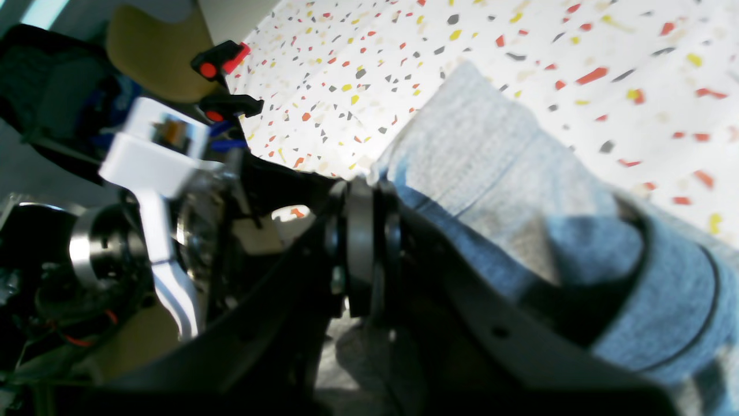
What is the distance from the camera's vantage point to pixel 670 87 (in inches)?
8.30

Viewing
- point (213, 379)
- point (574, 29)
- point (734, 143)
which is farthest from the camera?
point (574, 29)

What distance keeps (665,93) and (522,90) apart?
0.300ft

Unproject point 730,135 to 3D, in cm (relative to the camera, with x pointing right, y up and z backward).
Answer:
(21.9, 4.4, -18.8)

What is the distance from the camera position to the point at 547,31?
269 millimetres

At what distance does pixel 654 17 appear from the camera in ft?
0.759

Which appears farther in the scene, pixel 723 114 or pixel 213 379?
pixel 723 114

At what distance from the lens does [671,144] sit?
20.0 centimetres

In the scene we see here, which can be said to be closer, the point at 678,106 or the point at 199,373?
the point at 199,373

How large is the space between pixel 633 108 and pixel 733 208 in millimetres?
84

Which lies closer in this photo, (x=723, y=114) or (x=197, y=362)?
(x=197, y=362)

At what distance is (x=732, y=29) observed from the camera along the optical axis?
0.672ft

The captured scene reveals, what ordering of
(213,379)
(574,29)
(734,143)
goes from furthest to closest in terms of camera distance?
(574,29)
(734,143)
(213,379)

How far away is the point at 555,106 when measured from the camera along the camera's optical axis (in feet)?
0.798

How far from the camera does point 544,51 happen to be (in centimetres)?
26.4

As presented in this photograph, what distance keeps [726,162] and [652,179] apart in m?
0.037

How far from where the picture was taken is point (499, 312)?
6.1 centimetres

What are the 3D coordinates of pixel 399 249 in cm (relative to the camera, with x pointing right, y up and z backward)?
(0.8, -1.2, -9.1)

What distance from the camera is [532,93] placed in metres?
0.256

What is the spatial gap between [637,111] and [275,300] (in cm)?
26.6

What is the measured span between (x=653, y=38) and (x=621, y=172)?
0.109 metres

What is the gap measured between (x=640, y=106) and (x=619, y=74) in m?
0.031

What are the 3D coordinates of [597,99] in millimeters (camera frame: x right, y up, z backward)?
(166, 80, -230)
